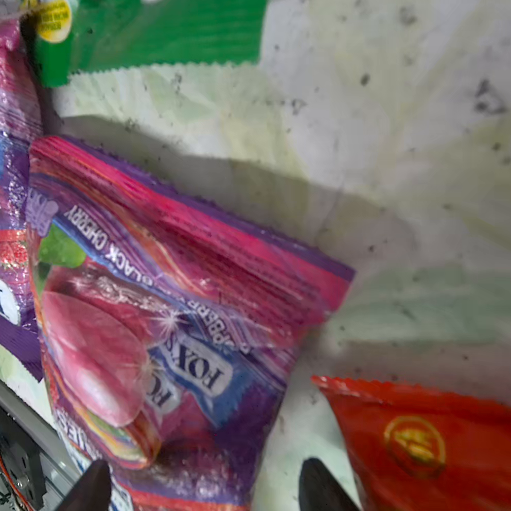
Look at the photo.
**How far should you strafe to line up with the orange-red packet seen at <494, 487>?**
Right 0.057 meters.

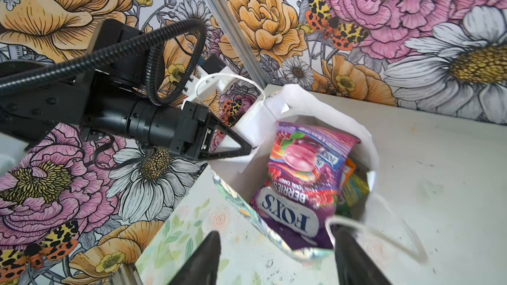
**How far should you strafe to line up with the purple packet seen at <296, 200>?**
Right 0.022 meters.

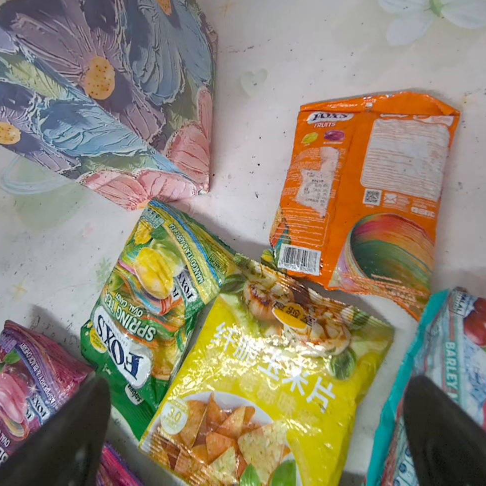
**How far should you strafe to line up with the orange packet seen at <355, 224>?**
Right 0.068 meters.

